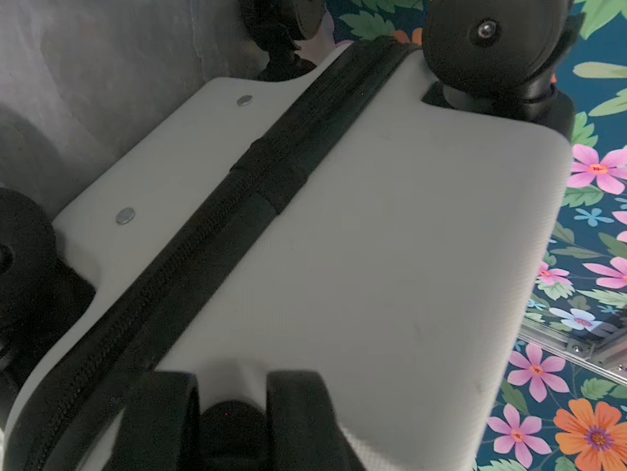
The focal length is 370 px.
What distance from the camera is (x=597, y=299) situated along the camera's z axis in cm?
66.3

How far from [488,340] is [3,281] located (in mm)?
183

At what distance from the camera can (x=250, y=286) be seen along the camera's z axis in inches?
5.41

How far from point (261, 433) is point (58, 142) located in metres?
0.18

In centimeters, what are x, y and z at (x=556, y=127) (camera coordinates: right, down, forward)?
(10.8, -4.7, 19.6)

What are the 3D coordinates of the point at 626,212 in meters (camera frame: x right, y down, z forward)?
(0.331, -0.024, 0.481)

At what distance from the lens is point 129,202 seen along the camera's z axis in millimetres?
177

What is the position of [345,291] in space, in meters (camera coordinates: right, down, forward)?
(0.010, 0.019, 0.136)

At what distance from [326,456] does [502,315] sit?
0.295 feet

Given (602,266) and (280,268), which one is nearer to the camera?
(280,268)

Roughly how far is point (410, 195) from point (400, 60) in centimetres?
10.2

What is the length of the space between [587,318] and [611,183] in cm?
35.9

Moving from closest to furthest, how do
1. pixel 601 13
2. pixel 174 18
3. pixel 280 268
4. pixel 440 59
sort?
pixel 280 268 → pixel 440 59 → pixel 174 18 → pixel 601 13

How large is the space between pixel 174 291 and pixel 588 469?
913 mm

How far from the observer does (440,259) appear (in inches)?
5.67

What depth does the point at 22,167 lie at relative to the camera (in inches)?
6.49

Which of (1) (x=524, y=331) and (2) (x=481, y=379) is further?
(1) (x=524, y=331)

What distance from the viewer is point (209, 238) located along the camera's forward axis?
0.14 metres

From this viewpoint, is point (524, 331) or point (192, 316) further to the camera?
point (524, 331)

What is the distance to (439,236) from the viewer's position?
0.491ft

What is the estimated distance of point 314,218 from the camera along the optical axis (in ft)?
0.51

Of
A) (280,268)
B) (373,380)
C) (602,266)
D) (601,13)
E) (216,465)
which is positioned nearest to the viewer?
(216,465)

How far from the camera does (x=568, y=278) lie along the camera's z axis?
653 millimetres
